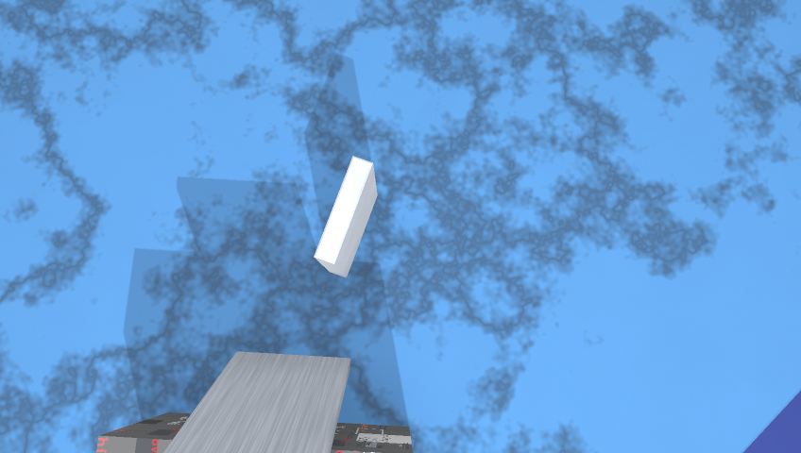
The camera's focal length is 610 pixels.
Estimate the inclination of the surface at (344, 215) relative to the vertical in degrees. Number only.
89

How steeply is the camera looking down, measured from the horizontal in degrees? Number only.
80

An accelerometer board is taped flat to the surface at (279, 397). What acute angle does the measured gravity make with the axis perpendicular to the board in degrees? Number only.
69

